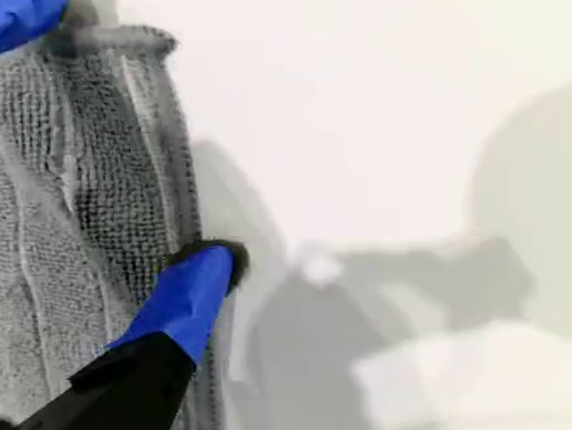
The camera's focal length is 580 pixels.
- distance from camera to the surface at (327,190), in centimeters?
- The camera is 12.0 cm from the surface at (327,190).
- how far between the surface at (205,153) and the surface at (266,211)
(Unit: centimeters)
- Straight line: 1.8 cm.
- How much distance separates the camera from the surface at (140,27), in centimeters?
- It's roughly 12.0 cm from the lens.
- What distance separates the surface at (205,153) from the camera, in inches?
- Around 5.0 in.
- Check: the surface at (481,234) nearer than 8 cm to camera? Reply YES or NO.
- NO.
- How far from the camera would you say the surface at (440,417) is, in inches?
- I'd say 5.1 in.
